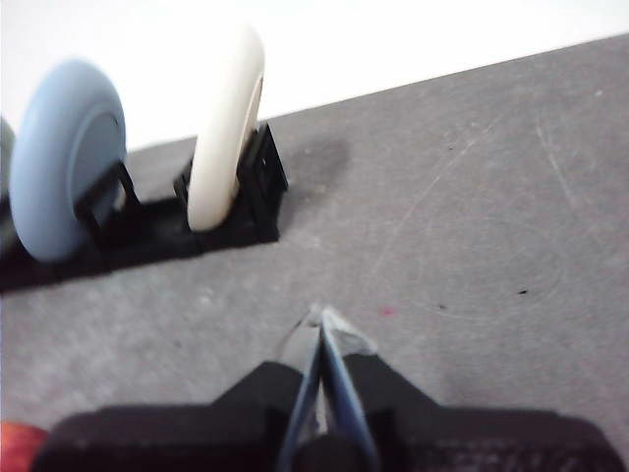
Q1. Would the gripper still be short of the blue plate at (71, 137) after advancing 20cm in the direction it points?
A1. yes

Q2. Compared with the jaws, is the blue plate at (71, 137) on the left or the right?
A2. left

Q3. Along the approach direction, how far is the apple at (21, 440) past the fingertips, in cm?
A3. 7.8

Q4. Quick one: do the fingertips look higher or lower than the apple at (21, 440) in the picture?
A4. higher

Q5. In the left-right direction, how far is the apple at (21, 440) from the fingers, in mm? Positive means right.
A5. -172

